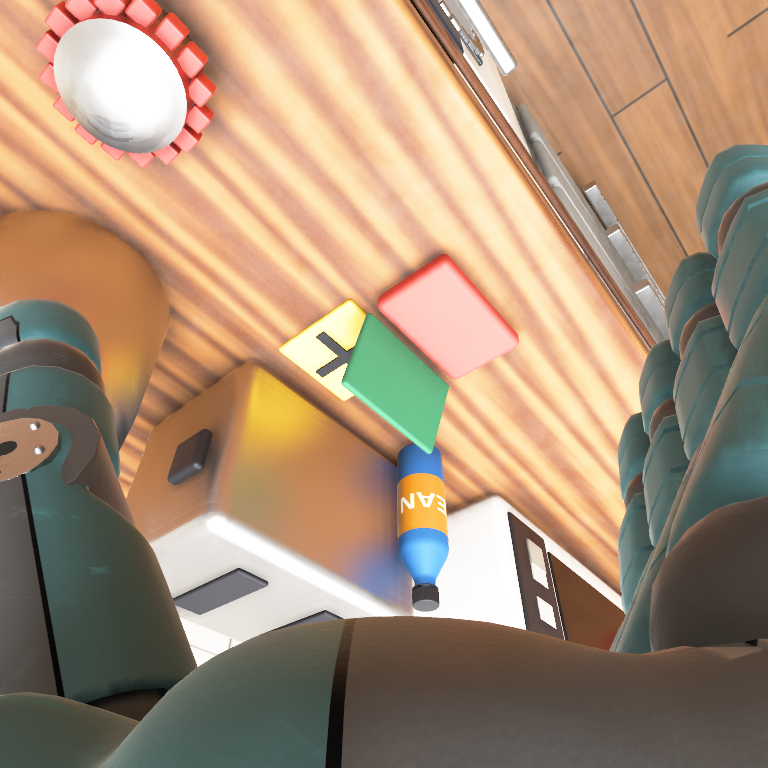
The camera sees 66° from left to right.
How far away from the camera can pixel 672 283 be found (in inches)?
6.46

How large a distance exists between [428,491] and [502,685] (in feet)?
2.292

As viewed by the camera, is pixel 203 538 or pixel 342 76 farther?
pixel 203 538

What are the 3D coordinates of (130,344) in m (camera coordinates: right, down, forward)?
(-0.223, -0.035, 0.517)

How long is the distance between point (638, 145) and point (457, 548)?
1.112m

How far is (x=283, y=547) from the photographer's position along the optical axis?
1.850 ft

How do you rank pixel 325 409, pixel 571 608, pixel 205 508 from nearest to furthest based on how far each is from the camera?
pixel 205 508 < pixel 325 409 < pixel 571 608

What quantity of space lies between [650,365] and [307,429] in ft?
1.741

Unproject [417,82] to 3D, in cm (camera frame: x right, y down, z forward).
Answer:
(2.6, -23.7, 46.3)

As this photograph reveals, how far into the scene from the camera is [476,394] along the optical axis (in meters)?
0.712

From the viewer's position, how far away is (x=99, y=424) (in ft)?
0.429

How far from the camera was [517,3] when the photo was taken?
3.956 ft

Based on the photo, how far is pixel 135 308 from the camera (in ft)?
1.762

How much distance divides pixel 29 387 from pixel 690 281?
6.31 inches

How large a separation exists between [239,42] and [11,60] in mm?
179

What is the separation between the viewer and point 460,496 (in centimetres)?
86.5

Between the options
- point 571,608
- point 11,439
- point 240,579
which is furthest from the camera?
point 571,608

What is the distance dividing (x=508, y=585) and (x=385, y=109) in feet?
1.880

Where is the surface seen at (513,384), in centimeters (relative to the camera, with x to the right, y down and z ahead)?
(15.4, 0.1, 70.0)

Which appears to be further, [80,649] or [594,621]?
[594,621]

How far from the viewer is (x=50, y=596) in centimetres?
8.5

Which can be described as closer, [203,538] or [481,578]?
[203,538]

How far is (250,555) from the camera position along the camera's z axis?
551 mm
